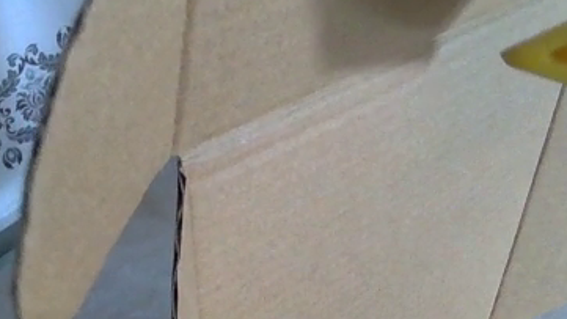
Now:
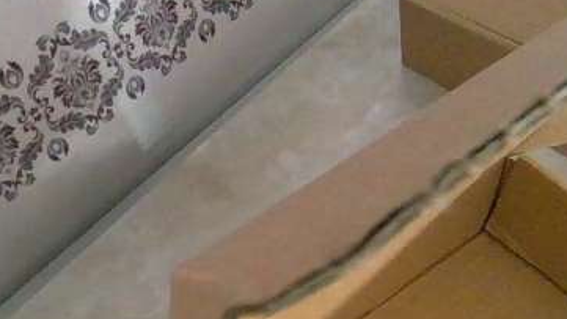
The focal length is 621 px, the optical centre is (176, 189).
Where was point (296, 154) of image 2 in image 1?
hidden
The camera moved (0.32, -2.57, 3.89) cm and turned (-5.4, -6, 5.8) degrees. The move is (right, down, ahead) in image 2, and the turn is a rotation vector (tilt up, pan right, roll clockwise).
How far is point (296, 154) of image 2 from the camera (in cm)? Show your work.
Match in image 1: hidden, so can't triangulate
Estimated depth ~ 35.7 cm
